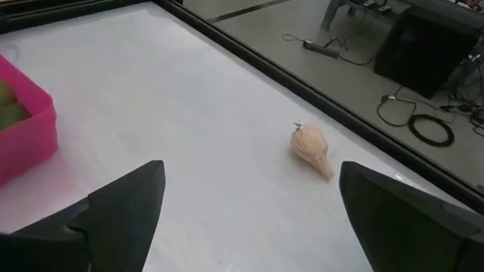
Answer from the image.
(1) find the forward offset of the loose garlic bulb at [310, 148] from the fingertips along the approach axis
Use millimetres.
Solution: about 218 mm
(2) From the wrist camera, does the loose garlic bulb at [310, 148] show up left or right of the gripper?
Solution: right
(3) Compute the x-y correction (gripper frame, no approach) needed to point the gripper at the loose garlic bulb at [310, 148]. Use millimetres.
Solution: 86 mm right, 97 mm down
